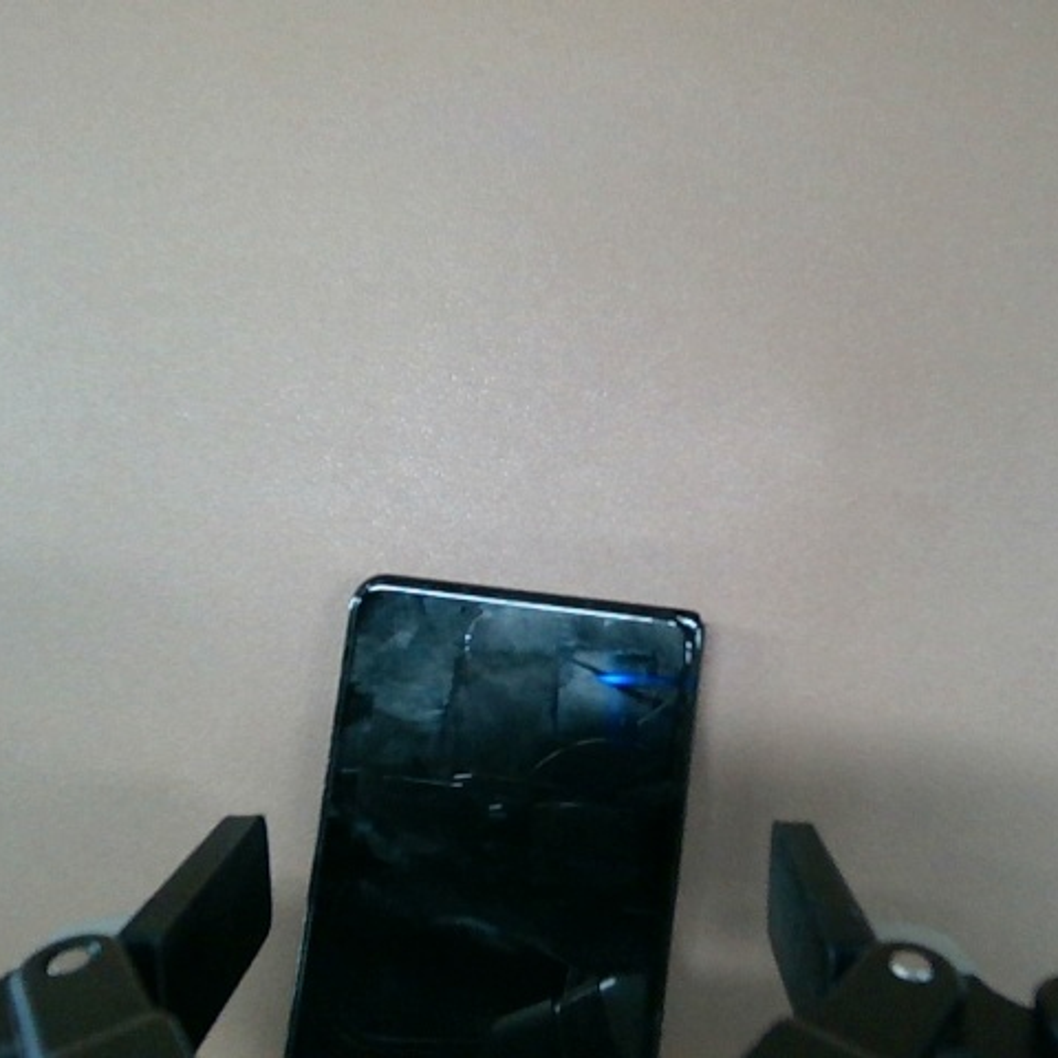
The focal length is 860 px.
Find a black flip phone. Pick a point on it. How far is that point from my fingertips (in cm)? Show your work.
Where the fingertips would meet: pixel (526, 843), depth ≈ 16.4 cm
Black flip phone: pixel (492, 893), depth ≈ 16.4 cm
Ahead = object depth - fingertip depth = 16.4 - 16.4 = 0.0 cm
Right of the fingertips ≈ -0.7 cm
Down from the fingertips ≈ 1.0 cm
Straight-line distance = sqrt(ahead^2 + right^2 + down^2) = sqrt(0.0^2 + (-0.7)^2 + 1.0^2) = 1.2 cm
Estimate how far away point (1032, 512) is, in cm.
17.9
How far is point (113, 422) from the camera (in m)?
0.191
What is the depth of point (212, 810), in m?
0.181
